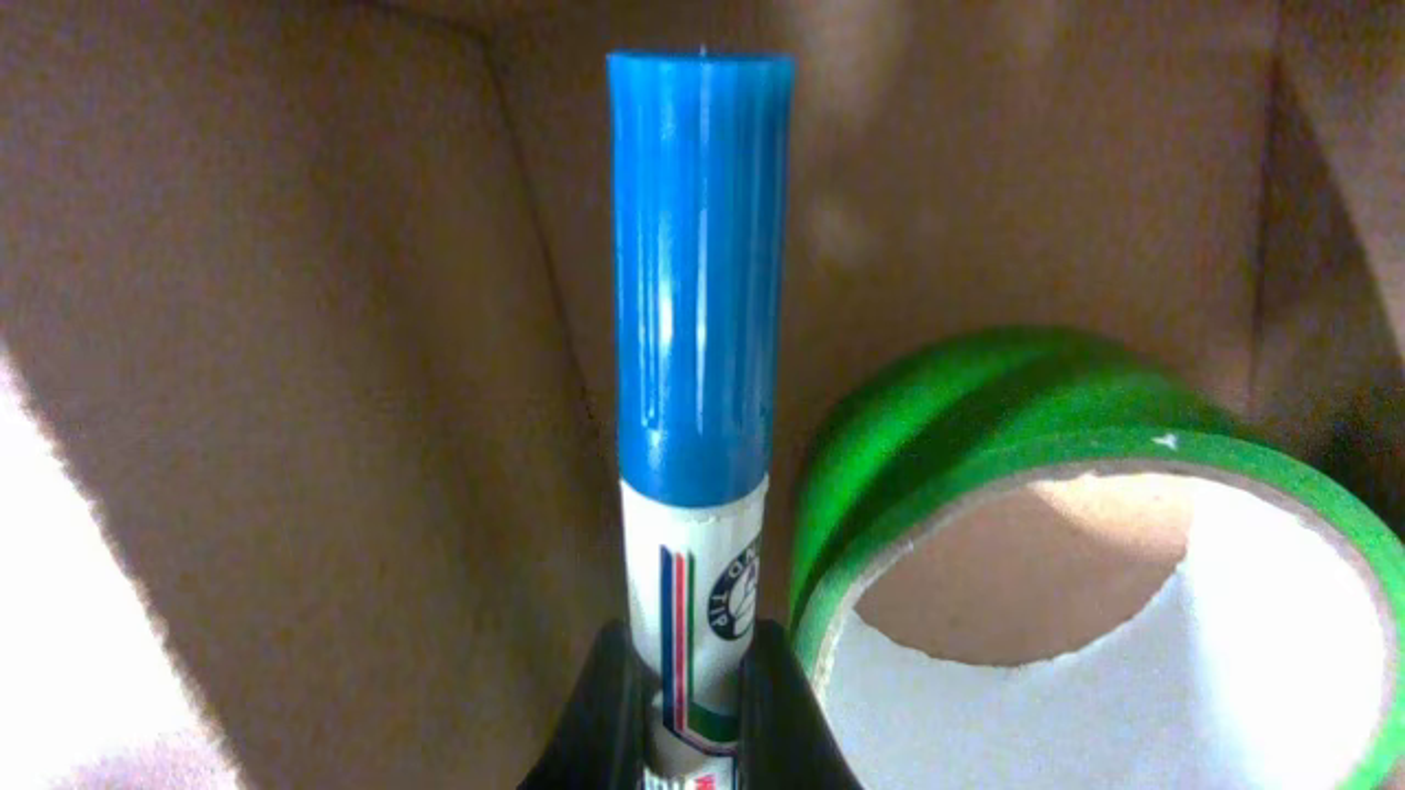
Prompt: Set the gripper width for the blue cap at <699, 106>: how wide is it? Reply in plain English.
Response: The true width of the blue cap at <699, 106> is 15 mm.

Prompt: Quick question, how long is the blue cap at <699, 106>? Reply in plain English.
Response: The real-world length of the blue cap at <699, 106> comes to approximately 41 mm.

